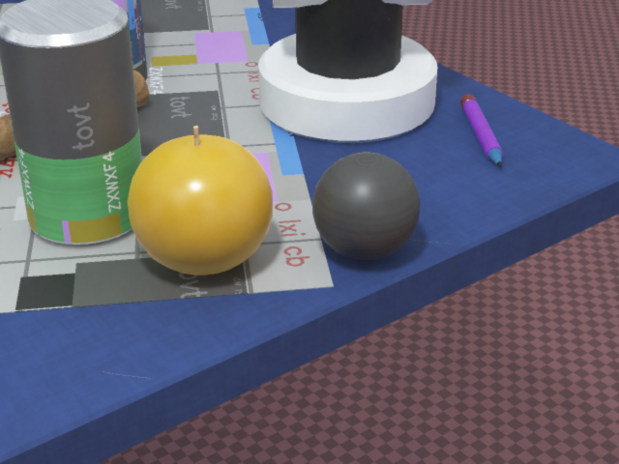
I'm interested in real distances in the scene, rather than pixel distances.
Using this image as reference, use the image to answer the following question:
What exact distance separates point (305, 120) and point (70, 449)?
0.940 feet

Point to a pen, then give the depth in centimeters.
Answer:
(482,130), 66.8 centimeters

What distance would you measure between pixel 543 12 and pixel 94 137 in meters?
2.19

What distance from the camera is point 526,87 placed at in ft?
7.19

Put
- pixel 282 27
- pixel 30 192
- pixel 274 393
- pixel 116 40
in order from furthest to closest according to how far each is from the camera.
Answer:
pixel 274 393 > pixel 282 27 > pixel 30 192 > pixel 116 40

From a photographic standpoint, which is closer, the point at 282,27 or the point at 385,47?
the point at 385,47

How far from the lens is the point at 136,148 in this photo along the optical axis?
22.21 inches

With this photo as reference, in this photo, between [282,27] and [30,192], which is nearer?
[30,192]

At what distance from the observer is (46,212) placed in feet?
1.83

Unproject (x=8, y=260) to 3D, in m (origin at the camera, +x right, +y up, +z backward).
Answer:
(-0.161, -0.015, -0.559)

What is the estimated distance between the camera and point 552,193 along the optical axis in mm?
619

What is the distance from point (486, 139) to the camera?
657 millimetres

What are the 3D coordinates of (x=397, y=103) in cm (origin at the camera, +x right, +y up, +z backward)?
(5.6, 8.1, -66.2)

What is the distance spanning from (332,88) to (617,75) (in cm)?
172.3

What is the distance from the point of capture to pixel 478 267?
1.921 ft

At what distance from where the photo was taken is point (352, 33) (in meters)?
0.65

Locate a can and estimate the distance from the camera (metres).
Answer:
(73,116), 0.525 metres

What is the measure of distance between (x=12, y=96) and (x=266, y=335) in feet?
0.58

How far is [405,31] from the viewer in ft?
8.06
